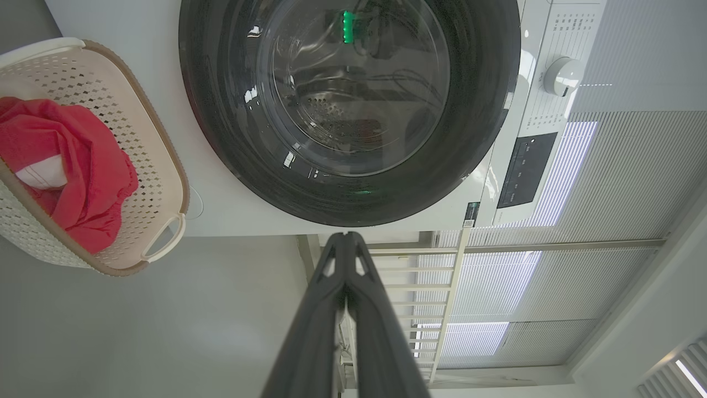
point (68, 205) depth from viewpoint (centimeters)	32.2
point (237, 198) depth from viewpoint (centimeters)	57.0
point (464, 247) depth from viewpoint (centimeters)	180.6
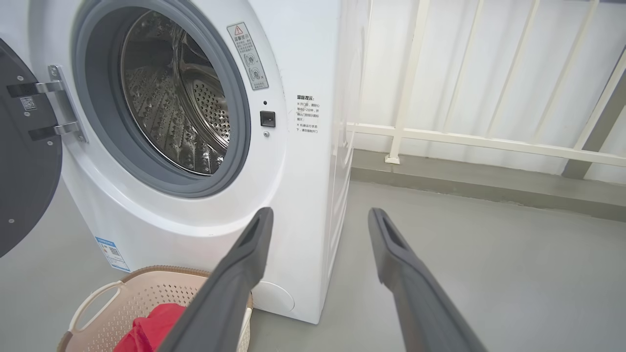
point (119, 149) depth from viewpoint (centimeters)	46.5
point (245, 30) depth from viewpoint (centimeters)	30.4
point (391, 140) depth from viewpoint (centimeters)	132.6
